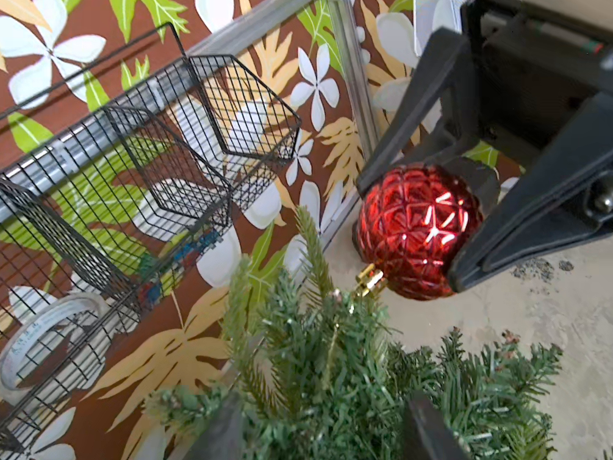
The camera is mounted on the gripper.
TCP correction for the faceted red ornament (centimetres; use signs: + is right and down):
(3.8, -0.9)
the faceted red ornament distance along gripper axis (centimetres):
7.6
